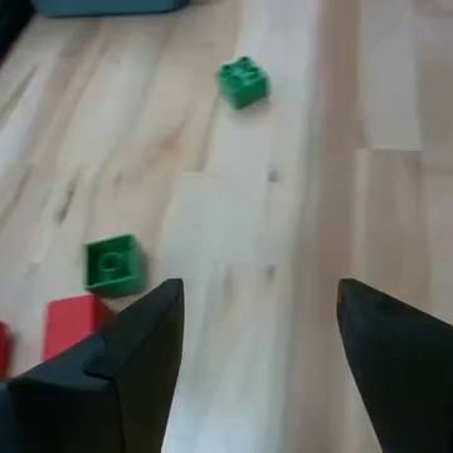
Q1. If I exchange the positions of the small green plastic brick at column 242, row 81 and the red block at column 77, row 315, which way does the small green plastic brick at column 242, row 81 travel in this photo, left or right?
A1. left

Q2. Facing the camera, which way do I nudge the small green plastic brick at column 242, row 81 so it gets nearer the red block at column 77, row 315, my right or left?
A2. right

